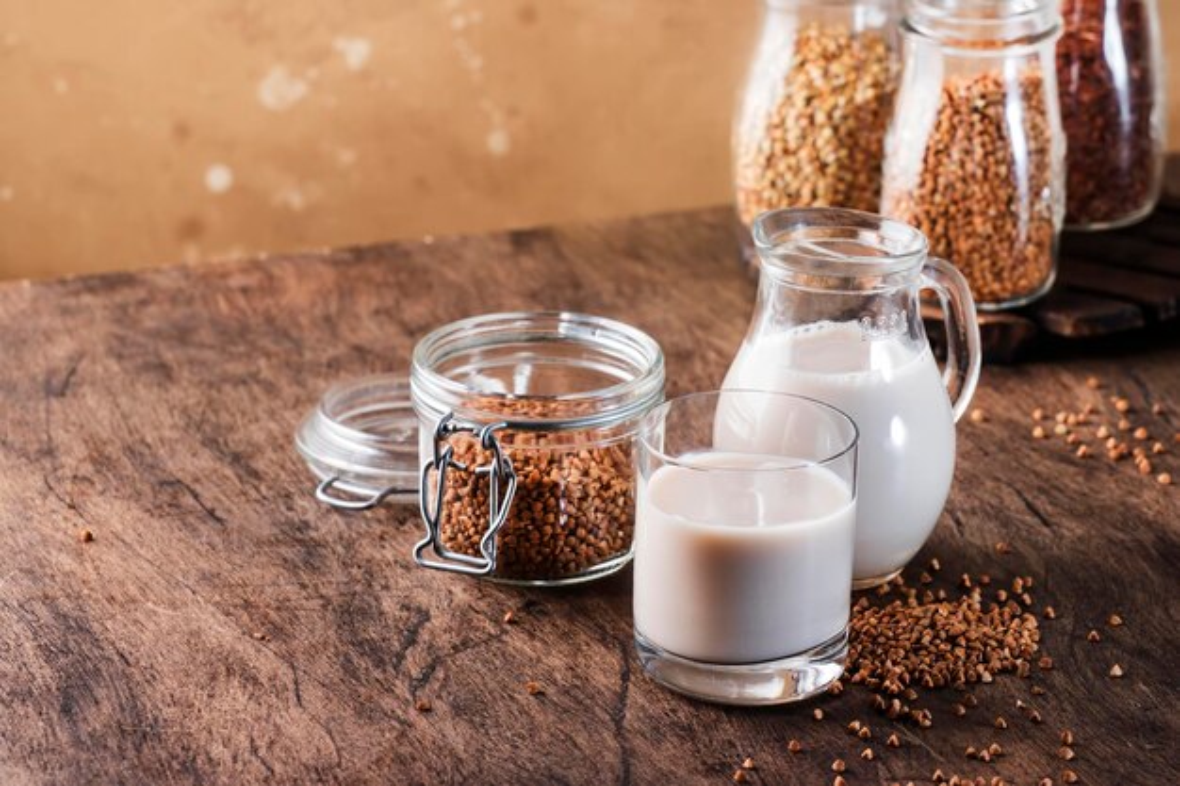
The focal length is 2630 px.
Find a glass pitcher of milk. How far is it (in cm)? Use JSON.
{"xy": [866, 362], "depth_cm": 104.0}
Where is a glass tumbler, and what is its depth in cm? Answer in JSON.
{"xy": [743, 545], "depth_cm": 95.4}
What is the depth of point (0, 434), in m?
1.22
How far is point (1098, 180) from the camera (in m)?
1.46
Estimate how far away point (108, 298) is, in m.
1.41
